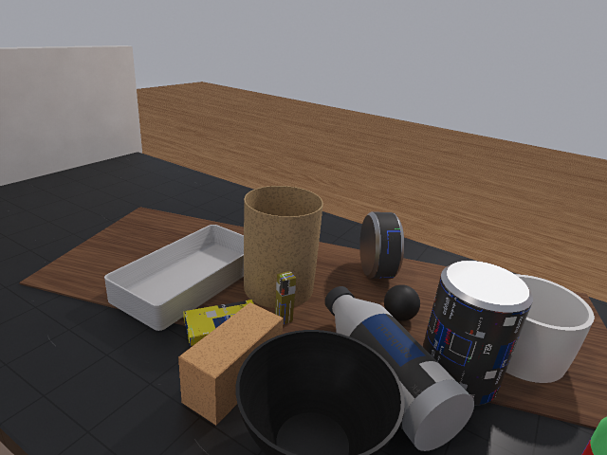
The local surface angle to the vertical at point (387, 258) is 7 deg.
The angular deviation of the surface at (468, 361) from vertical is 0 deg.
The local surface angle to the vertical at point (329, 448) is 90 deg.
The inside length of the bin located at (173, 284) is 16.9cm.
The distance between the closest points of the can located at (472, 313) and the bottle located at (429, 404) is 0.4cm.
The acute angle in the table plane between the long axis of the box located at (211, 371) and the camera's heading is 30 deg.
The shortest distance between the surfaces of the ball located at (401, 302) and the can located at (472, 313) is 3.9cm.
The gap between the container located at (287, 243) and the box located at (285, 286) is 1.1cm.
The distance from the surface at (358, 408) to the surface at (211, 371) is 12.2cm.
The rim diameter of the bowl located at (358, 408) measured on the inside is 11.5cm.
